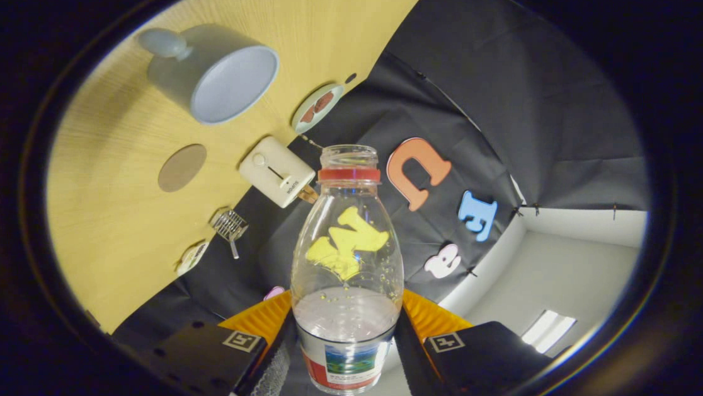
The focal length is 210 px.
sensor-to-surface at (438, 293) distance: 113.0 centimeters.
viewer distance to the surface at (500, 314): 105.2 centimeters.
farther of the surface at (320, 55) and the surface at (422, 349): The surface at (320, 55).
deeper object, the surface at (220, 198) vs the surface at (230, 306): The surface at (230, 306).
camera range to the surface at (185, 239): 43.2 centimeters.
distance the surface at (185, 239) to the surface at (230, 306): 70.2 centimeters.
